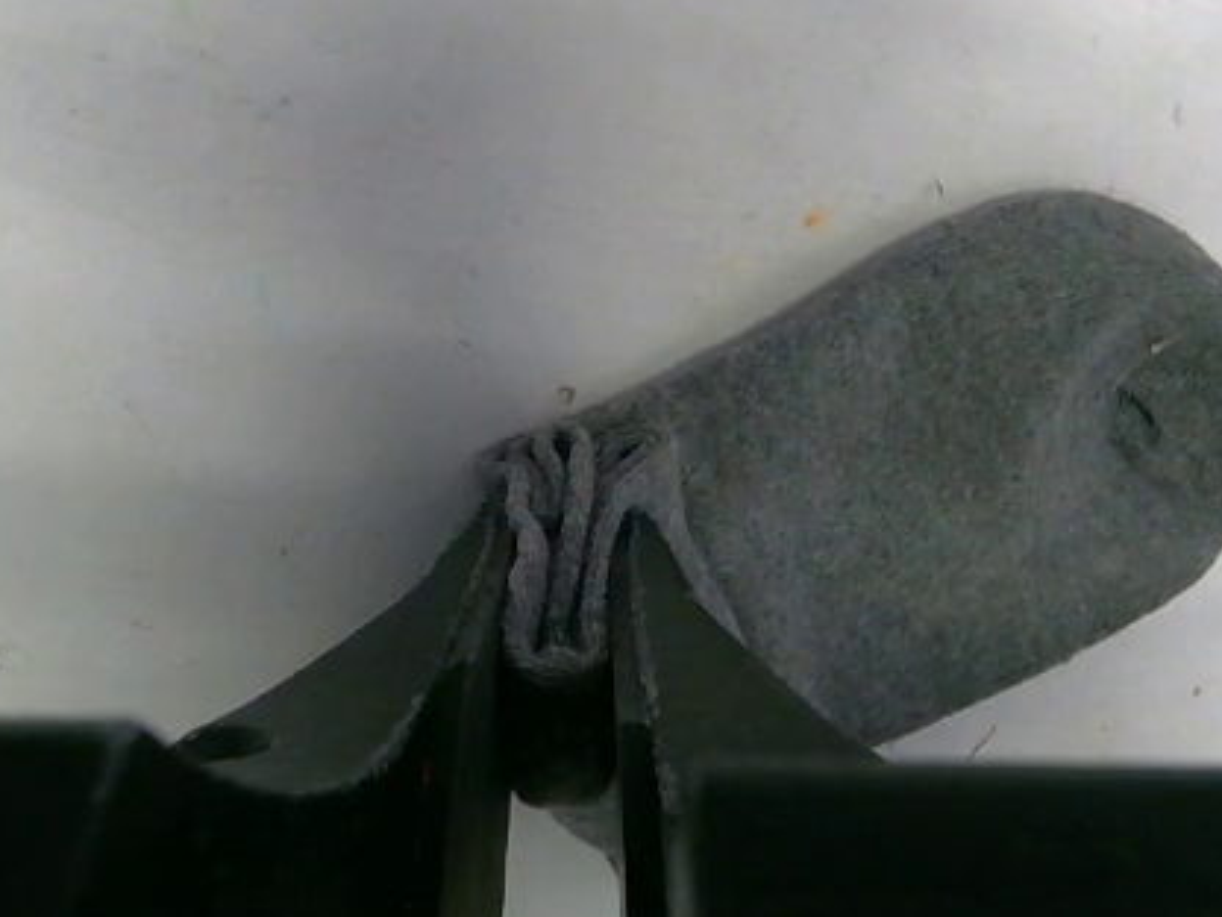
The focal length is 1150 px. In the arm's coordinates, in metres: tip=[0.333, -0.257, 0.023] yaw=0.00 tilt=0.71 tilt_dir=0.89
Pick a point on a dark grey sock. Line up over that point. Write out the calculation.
Dark grey sock: pixel (1006, 436)
Spot straight below the gripper: (572, 535)
Offset right in the image ~ 0.073 m
Offset up in the image ~ 0.002 m
Image right, in the arm's axes = (cos(yaw), sin(yaw)) = (cos(0.00), sin(0.00)) = (1.000, 0.000)
Image up, in the arm's axes = (-sin(yaw), cos(yaw)) = (0.000, 1.000)
Move = offset right * image right + offset up * image up = 0.073 * (1.000, 0.000) + 0.002 * (0.000, 1.000) = (0.073, 0.002) m
Goal = tip + move = (0.333, -0.257) + (0.073, 0.002) = (0.406, -0.255) m
Distance to move = sqrt(0.073**2 + 0.002**2) = 0.073 m
Lined up to begin with (within 0.02 m)? 0.073 >= 0.02, so no
